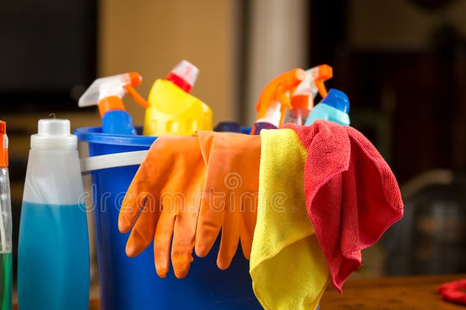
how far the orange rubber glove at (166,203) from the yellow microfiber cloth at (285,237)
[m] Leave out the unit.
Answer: 0.15
